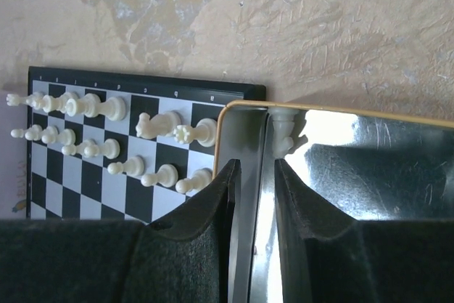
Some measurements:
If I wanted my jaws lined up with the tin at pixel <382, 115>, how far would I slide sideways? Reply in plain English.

Close to 0.059m right.

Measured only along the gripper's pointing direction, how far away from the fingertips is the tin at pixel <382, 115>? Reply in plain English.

I'd say 0.017m.

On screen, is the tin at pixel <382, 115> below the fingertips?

No.

